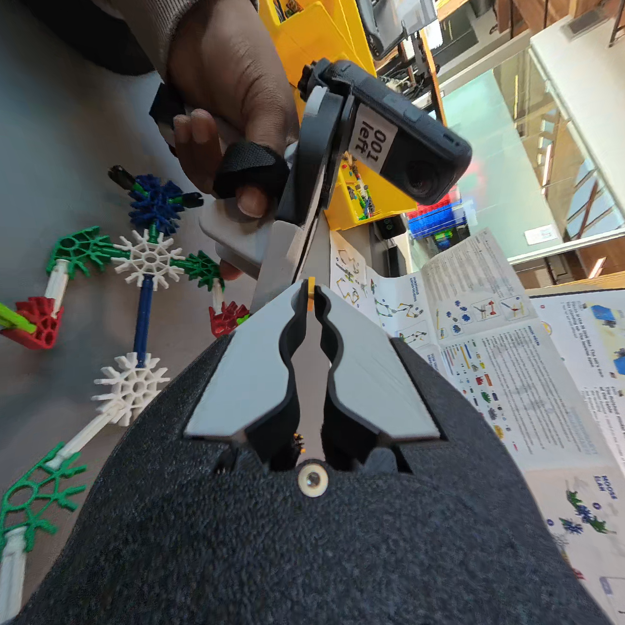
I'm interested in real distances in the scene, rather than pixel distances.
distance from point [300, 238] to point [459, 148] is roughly five inches
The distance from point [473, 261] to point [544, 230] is one hundred sixty-five inches.
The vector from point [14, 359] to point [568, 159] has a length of two hundred eighteen inches.
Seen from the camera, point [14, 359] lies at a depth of five inches.
